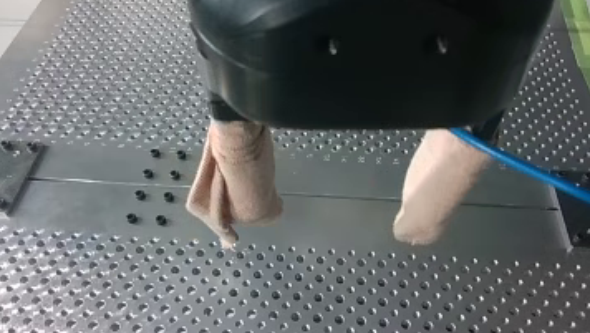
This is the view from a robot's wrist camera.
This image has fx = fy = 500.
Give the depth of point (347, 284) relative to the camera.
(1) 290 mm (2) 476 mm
(2) 476 mm

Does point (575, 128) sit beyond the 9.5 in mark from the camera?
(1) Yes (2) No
(1) Yes

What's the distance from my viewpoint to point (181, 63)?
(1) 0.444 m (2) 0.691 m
(2) 0.691 m

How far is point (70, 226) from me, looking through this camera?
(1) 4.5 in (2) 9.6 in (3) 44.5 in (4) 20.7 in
(4) 20.7 in

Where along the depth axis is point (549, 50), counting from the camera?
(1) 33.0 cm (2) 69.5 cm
(2) 69.5 cm

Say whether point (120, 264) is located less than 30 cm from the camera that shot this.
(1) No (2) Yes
(1) No

